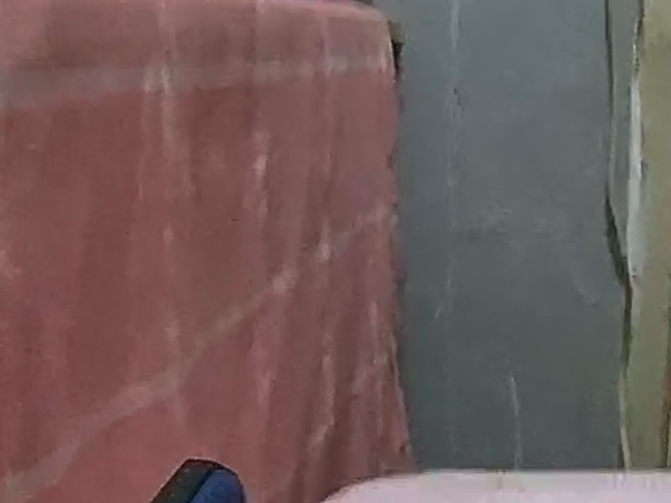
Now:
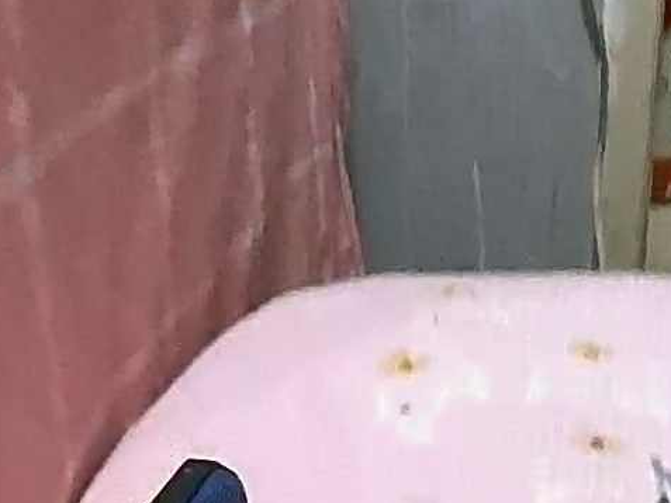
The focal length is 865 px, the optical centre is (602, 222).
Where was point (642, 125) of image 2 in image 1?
[662, 341]
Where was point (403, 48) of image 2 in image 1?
[447, 269]
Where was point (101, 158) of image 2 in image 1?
[223, 364]
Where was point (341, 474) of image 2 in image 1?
out of view
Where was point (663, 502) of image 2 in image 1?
out of view
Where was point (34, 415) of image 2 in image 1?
out of view
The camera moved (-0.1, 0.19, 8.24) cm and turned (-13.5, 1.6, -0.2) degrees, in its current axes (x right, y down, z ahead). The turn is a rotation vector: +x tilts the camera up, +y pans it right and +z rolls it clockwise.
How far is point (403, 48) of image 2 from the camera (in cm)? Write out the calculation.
In image 1: (447, 269)
Lens distortion: too large to triangulate
Estimated depth ≈ 66.5 cm
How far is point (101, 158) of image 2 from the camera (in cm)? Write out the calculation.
In image 1: (223, 364)
Lens distortion: too large to triangulate
Estimated depth ≈ 26.1 cm
